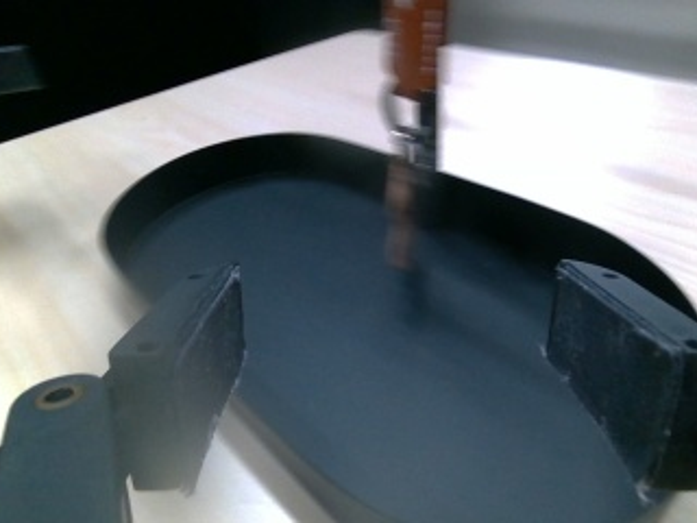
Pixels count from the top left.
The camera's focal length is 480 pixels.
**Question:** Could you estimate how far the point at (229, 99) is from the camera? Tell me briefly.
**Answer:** Approximately 47.8 centimeters.

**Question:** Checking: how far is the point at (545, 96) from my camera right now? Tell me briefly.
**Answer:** Close to 41.0 centimeters.

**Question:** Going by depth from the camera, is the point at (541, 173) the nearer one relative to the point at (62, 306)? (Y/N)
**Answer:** N

